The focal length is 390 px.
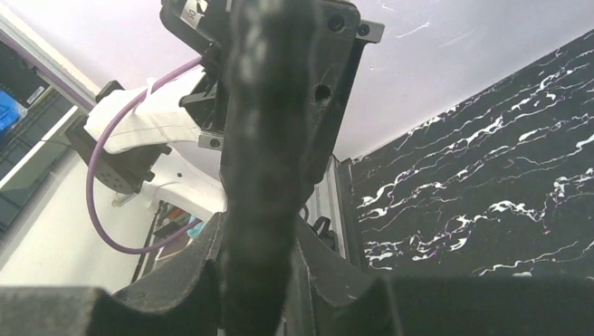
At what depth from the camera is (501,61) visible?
0.74m

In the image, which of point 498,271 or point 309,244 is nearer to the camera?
point 309,244

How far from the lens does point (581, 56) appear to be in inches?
24.73

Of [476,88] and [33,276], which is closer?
[476,88]

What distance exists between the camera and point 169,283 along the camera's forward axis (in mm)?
81

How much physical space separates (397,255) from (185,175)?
0.33m

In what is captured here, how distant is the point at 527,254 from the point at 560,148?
164 millimetres

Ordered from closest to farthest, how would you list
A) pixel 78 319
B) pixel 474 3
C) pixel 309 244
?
1. pixel 78 319
2. pixel 309 244
3. pixel 474 3

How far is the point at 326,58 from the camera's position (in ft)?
0.60

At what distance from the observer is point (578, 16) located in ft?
2.28

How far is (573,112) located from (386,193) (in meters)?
0.28

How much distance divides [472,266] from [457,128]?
0.27 meters

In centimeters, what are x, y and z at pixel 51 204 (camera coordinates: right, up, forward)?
(-148.2, -21.9, 223.4)

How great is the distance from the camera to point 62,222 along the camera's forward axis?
2235 mm

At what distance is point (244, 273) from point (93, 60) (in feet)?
2.52

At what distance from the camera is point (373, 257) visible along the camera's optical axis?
617mm

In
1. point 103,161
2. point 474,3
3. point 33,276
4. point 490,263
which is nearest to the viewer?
point 103,161

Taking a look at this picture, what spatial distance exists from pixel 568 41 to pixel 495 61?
10.9cm

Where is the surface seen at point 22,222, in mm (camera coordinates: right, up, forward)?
(-1561, -309, 2087)

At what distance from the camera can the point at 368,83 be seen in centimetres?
76.8

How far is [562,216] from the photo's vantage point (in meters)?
0.49

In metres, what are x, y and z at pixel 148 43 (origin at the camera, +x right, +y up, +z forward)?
(-0.275, 0.231, 0.705)

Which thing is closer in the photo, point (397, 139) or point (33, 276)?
point (397, 139)
